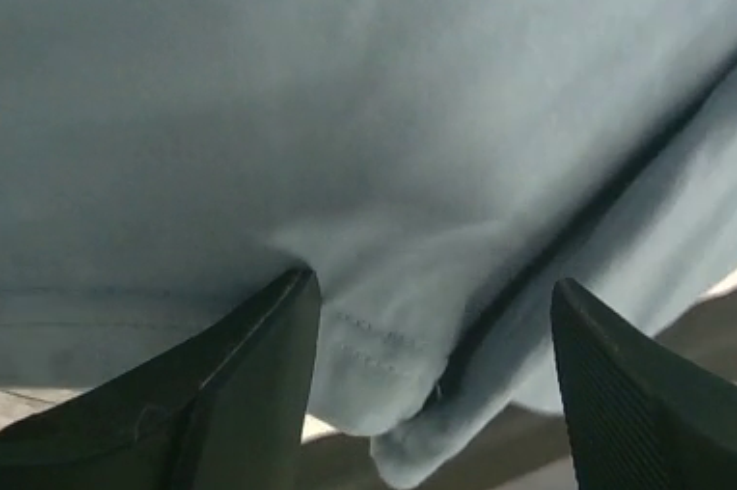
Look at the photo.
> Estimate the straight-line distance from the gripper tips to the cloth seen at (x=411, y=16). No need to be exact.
The cloth seen at (x=411, y=16) sits 6 centimetres from the gripper's fingertips.
